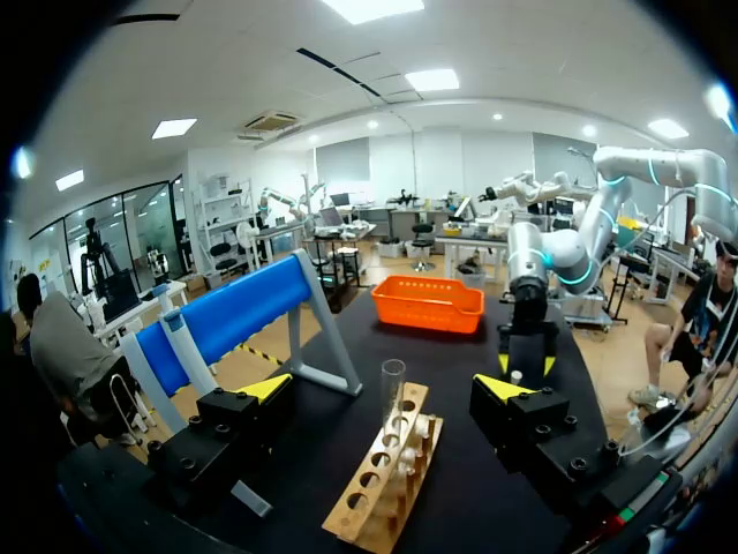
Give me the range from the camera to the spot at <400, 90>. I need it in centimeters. 257.5 cm
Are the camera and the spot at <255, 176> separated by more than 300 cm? Yes
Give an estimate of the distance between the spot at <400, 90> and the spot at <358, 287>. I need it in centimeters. 281.7 cm
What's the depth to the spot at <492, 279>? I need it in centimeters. 282.7 cm
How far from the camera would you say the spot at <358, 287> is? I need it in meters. 2.879 m
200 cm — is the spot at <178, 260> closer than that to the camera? No
